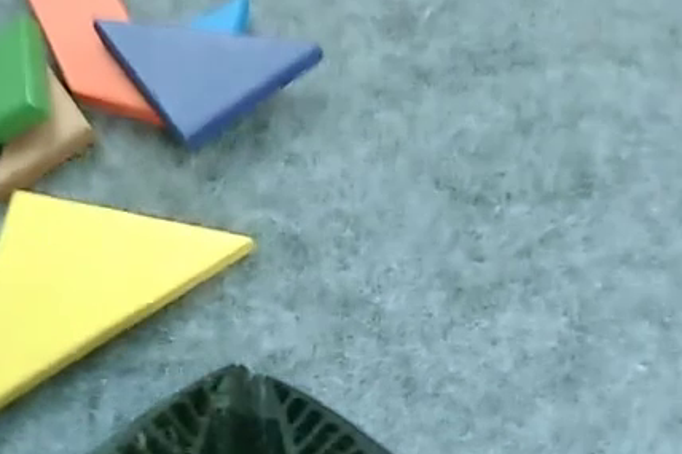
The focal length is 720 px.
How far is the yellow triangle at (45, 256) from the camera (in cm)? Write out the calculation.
True span ≈ 4.8 cm
Opposite edges: (10, 200), (100, 345)
Span in pixels = sqrt((100 - 10)^2 + (345 - 200)^2) = 171 px
Depth = focal length * true span / span in pixels = 720 * 4.8 / 171 = 20.2 cm
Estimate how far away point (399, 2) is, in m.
0.23
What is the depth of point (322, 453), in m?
0.10
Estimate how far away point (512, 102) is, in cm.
21.7
